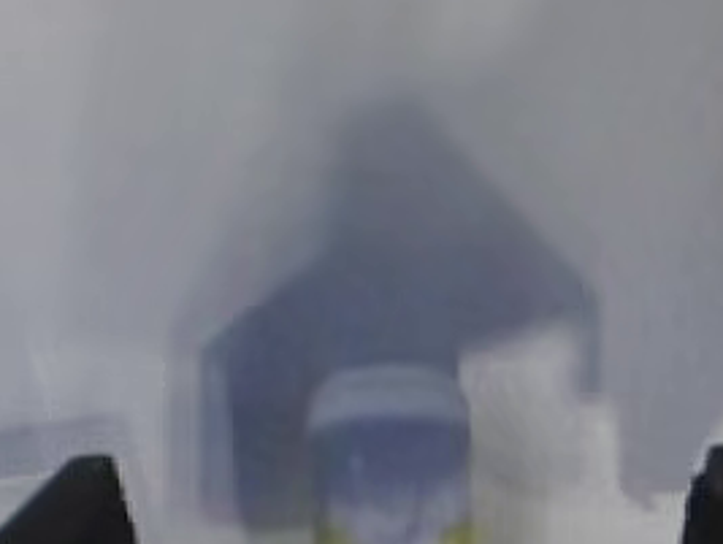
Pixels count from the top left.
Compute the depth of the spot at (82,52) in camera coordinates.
118 millimetres
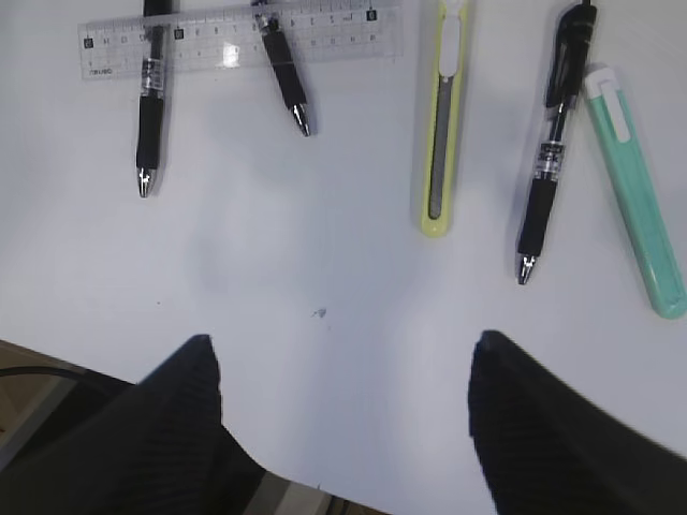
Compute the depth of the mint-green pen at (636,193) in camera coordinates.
255 millimetres
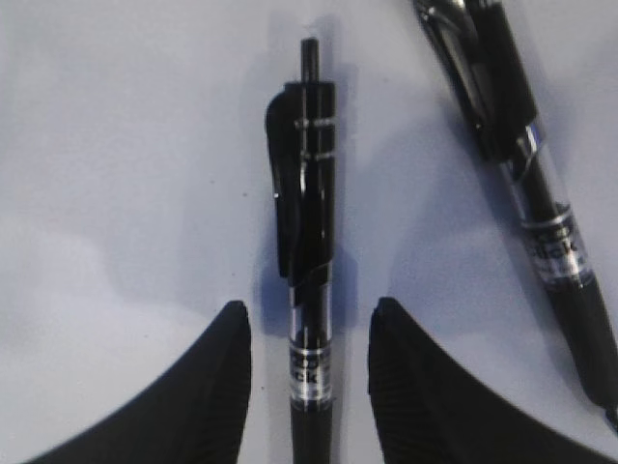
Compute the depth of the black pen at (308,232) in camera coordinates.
112 millimetres
